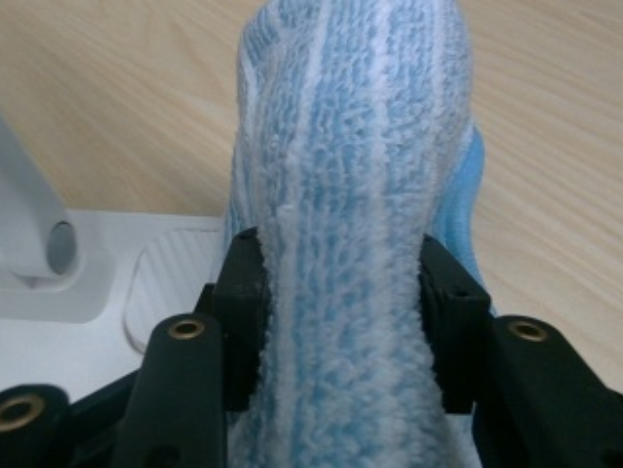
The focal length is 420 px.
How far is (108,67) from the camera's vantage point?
198mm

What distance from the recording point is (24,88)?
18.8 centimetres

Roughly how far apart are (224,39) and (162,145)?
0.245 ft

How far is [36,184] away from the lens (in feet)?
0.304

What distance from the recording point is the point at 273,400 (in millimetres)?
68

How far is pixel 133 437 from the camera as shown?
0.156ft

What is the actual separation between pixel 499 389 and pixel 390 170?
39 mm

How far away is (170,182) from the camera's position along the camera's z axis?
165 mm

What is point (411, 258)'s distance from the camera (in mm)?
78

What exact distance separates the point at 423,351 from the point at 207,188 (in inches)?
4.63

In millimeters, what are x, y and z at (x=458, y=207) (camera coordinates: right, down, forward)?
(39, -7, 114)

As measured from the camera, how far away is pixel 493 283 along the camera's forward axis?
0.151 meters

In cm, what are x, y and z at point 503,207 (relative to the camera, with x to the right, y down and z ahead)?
(7.5, -1.0, 16.9)

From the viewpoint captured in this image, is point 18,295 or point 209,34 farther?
point 209,34

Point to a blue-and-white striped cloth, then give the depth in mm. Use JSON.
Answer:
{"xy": [359, 225], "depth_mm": 75}

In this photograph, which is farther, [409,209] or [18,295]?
[18,295]

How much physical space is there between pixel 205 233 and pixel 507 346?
96mm

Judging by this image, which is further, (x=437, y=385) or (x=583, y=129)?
(x=583, y=129)
